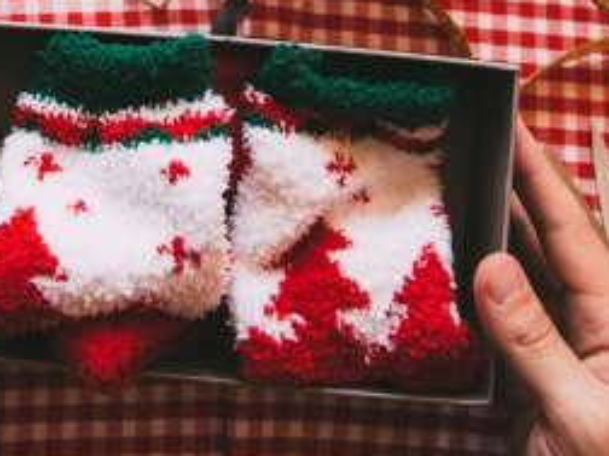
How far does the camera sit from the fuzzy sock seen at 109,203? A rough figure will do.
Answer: 0.44 m
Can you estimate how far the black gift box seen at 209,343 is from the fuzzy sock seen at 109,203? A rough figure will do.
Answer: 0.08 m
